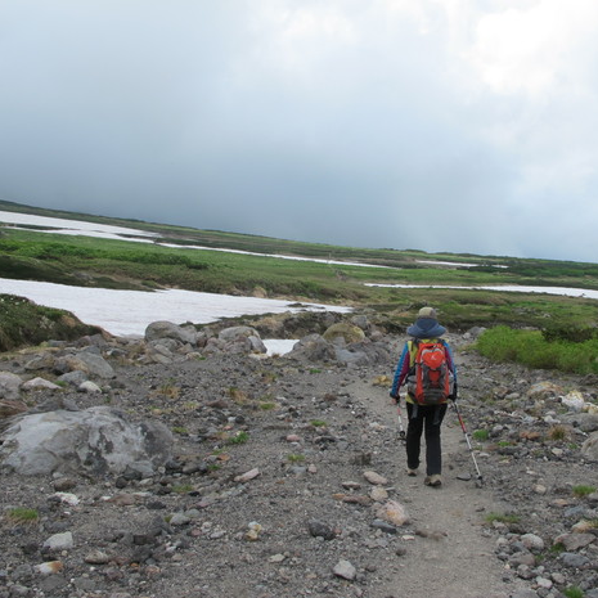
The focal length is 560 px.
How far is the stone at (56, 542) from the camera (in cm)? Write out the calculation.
Opposite edges: (43, 545), (73, 540)
Real span ≈ 32.7 cm
Span in the image = √((73 − 43)² + (545 − 540)²) = 30 px
Depth = focal length × real span ÷ span in the image = 560 × 32.7 ÷ 30 = 610.4 cm
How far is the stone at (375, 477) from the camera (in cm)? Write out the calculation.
Opposite edges: (363, 472), (386, 485)
Real span ≈ 41.2 cm
Span in the image = √((386 − 363)² + (485 − 472)²) = 26 px
Depth = focal length × real span ÷ span in the image = 560 × 41.2 ÷ 26 = 887.4 cm
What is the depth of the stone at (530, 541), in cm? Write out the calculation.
Opposite edges: (520, 541), (544, 541)
Real span ≈ 27.2 cm
Span in the image = 544 − 520 = 24 px
Depth = focal length × real span ÷ span in the image = 560 × 27.2 ÷ 24 = 634.7 cm
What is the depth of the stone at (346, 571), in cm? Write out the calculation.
Opposite edges: (332, 570), (356, 571)
Real span ≈ 24.9 cm
Span in the image = √((356 − 332)² + (571 − 570)²) = 24 px
Depth = focal length × real span ÷ span in the image = 560 × 24.9 ÷ 24 = 581.0 cm
